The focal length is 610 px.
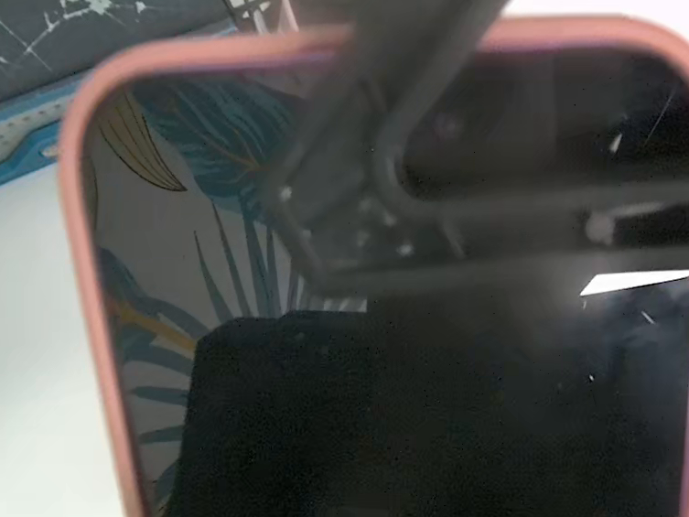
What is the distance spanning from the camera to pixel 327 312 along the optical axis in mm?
80

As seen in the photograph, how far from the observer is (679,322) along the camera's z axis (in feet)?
0.229

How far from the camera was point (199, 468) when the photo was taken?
0.272ft

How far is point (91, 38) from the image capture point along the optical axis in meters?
0.215

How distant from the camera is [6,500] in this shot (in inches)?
8.66

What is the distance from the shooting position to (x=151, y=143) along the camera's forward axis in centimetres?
7.7

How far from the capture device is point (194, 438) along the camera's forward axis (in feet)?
0.271

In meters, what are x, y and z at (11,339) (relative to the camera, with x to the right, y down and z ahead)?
(-0.115, 0.027, 0.231)

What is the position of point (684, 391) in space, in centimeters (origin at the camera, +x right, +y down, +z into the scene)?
(4.2, 1.5, 7.1)

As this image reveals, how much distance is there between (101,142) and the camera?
0.077 metres

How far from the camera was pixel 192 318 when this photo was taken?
8.1 cm
